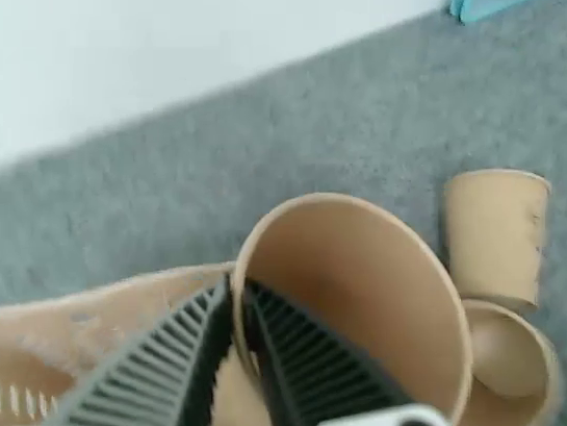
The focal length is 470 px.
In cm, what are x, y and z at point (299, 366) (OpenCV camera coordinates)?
(0.3, 3.1, 9.5)

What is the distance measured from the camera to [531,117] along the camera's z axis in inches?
17.44

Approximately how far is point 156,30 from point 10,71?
0.377 ft

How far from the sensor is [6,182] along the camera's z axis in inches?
15.62

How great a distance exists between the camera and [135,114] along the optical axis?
1.428ft

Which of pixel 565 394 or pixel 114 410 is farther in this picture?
pixel 565 394

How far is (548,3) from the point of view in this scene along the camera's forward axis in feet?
1.748

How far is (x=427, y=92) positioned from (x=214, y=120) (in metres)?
0.205

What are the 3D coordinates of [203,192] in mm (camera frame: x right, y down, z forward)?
(-67, -17, 393)

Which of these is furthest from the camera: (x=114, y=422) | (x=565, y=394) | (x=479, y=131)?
(x=479, y=131)

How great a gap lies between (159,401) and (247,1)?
0.389 meters

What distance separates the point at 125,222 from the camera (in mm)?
378

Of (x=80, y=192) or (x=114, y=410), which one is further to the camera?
(x=80, y=192)

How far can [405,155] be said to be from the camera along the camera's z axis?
0.416 metres

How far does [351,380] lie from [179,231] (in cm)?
30.1

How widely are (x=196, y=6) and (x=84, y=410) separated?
37.0 cm

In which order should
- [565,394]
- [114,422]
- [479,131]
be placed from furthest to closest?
[479,131] → [565,394] → [114,422]

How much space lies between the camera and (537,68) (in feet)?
1.563

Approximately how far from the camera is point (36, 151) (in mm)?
413

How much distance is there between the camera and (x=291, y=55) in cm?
47.1

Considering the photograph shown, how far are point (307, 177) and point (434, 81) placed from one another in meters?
0.171

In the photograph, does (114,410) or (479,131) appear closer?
(114,410)

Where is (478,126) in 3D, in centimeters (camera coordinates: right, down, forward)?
(17.9, -8.0, 43.5)
